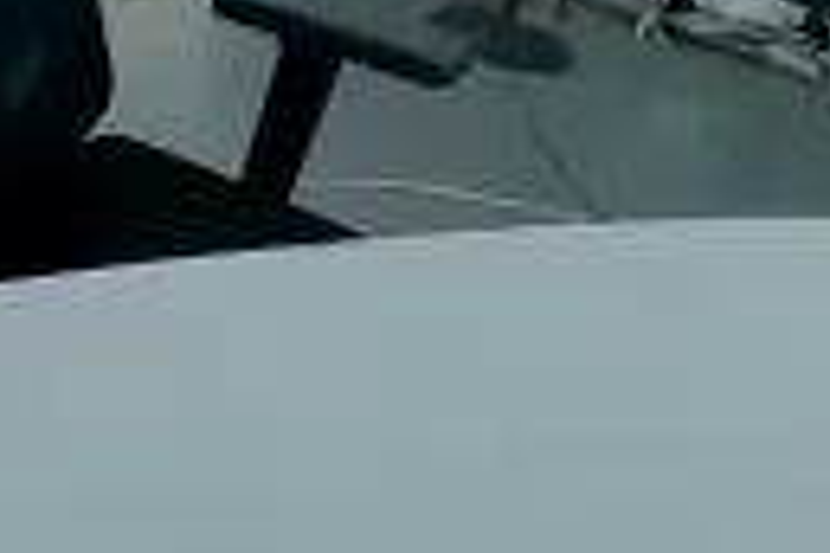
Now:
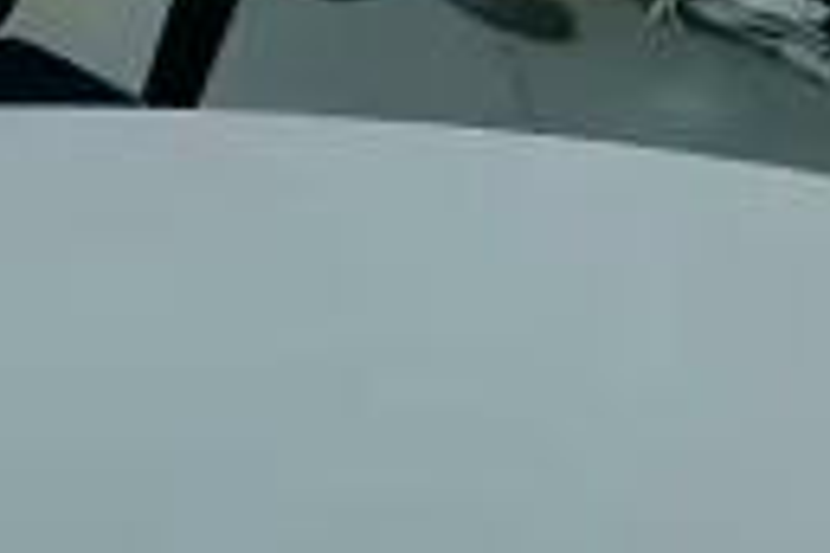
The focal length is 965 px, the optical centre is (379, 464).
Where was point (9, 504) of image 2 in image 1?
[493, 532]
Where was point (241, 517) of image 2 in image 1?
[627, 525]
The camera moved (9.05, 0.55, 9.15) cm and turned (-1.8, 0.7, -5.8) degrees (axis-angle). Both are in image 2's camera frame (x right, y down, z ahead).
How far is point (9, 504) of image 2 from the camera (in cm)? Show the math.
Match in image 1: (493, 532)
Lens distortion: too large to triangulate
Depth by eye ≈ 16.4 cm
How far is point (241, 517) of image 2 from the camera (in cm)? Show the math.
Match in image 1: (627, 525)
Lens distortion: small
Corrected for the turn = (627, 525) rotated by (1.8, -0.7, 5.8) degrees = (608, 519)
Disparity in x = 608 − 241 = 367 px
Pixels from centre = 608 − 379 = 229 px
Depth = (focal length × move right − pixels from centre × move ahead) ÷ disparity = (965 × 9.05 − 229 × 9.15) ÷ 367 = (8733.25 − 2095.35) ÷ 367 = 6637.9 ÷ 367 = 18.1 cm
